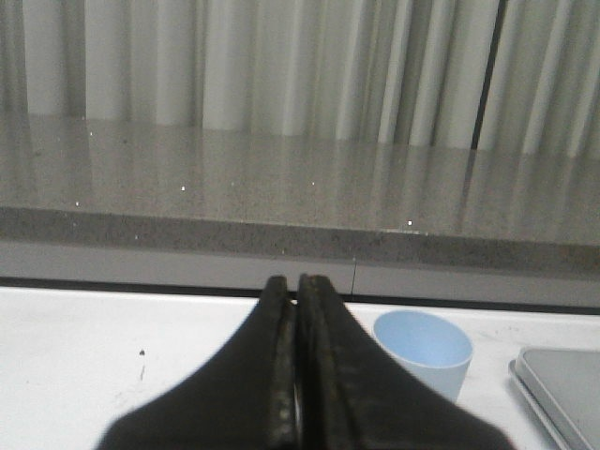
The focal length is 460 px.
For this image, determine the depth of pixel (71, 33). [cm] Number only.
105.4
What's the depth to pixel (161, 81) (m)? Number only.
1.081
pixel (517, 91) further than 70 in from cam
No.
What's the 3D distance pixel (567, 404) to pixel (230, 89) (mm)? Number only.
939
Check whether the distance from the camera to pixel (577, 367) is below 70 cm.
Yes.
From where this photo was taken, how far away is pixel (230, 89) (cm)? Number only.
110.4
